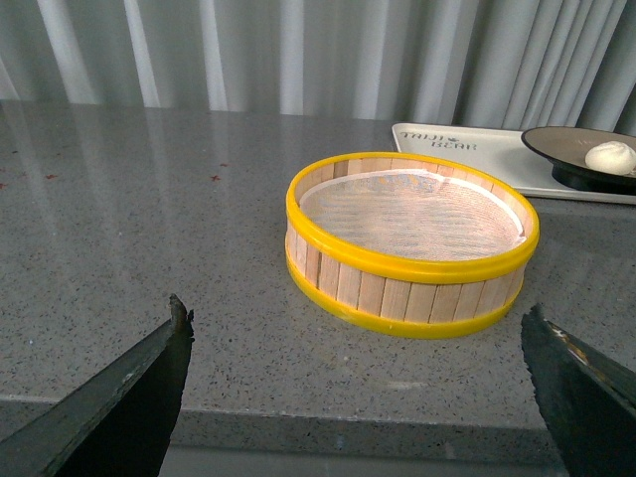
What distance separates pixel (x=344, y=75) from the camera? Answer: 0.77 m
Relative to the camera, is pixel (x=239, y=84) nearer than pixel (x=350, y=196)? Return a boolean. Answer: false
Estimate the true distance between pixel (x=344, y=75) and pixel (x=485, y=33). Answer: 0.26 m
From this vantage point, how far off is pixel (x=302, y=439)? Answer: 0.25 m
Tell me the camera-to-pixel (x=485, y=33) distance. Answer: 0.71 m
